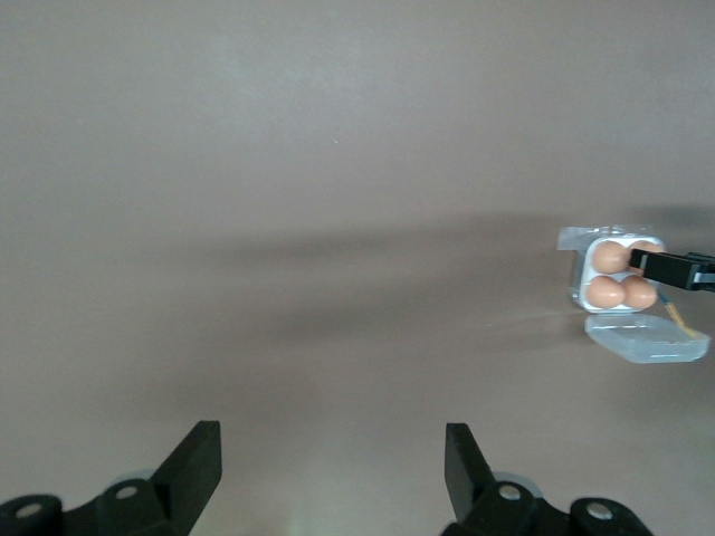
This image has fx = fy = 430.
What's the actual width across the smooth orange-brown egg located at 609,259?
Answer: 4.4 centimetres
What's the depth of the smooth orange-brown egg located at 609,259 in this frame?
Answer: 51.9 centimetres
